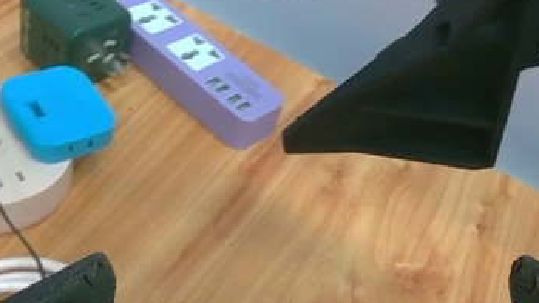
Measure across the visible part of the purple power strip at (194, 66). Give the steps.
Actual span: about 5.9 cm
Edges: (170, 97), (216, 41)
Span in pixels = sqrt((216 - 170)^2 + (97 - 41)^2) = 72 px
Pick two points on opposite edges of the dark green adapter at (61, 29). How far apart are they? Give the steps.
Actual span: about 7.6 cm
Edges: (20, 29), (130, 29)
Span in pixels = 130 - 20 = 110 px
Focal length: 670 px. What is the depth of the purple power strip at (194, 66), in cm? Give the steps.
Depth = focal length * actual span / span in pixels = 670 * 5.9 / 72 = 54.9 cm
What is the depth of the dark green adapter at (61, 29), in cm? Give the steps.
Depth = focal length * actual span / span in pixels = 670 * 7.6 / 110 = 46.3 cm
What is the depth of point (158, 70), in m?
0.51
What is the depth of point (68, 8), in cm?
46.4
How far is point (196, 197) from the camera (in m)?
0.46
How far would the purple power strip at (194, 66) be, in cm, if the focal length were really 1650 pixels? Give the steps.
Depth = focal length * actual span / span in pixels = 1650 * 5.9 / 72 = 135.2 cm
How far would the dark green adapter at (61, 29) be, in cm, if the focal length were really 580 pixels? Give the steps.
Depth = focal length * actual span / span in pixels = 580 * 7.6 / 110 = 40.1 cm
